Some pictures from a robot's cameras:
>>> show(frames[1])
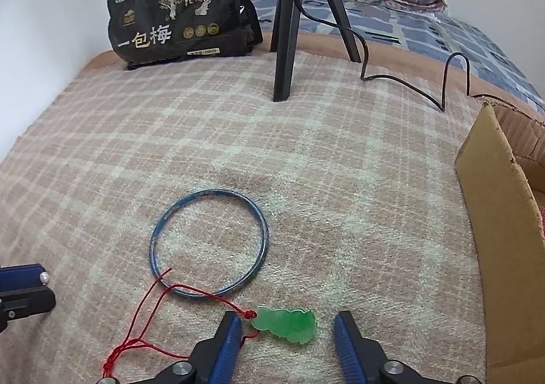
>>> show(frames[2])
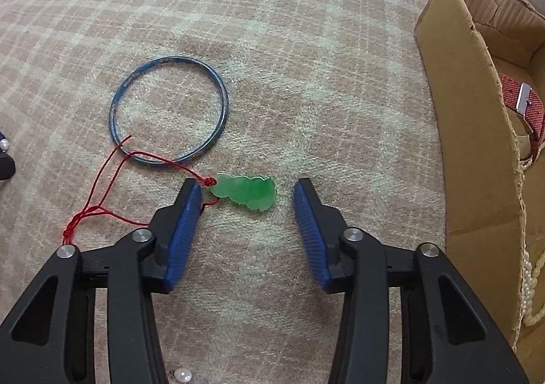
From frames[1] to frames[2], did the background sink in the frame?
no

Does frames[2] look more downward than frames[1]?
yes

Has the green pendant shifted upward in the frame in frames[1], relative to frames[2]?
no

